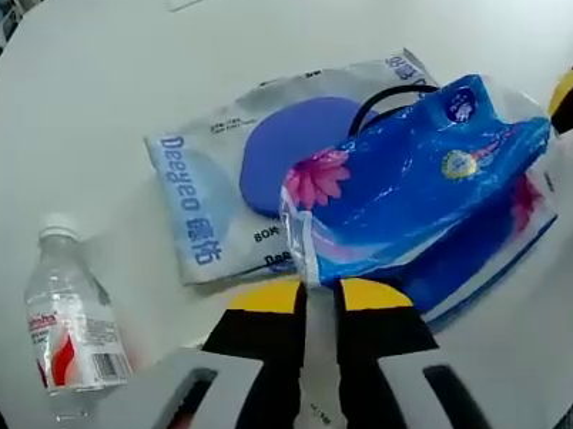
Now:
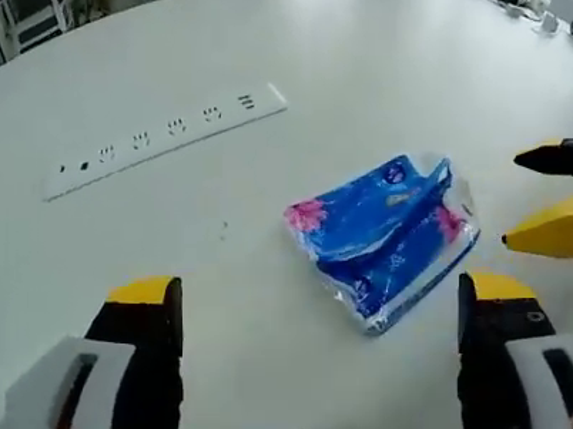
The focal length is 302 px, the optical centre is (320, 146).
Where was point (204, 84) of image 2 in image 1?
out of view
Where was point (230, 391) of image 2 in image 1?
[347, 56]
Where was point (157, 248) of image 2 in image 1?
[282, 8]
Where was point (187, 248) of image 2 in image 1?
[304, 5]
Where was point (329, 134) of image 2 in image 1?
out of view
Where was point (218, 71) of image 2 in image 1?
out of view
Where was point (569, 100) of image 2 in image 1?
out of view
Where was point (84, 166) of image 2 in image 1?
out of view
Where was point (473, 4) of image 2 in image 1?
out of view
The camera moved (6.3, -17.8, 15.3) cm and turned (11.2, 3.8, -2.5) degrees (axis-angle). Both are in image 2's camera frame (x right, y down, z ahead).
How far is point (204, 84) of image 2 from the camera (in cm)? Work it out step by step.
Same point in image 1: out of view, so can't triangulate
Estimated depth: about 35.6 cm
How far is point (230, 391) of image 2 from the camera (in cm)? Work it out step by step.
Same point in image 1: (347, 56)
Lens distortion: too large to triangulate
Estimated depth: about 13.1 cm
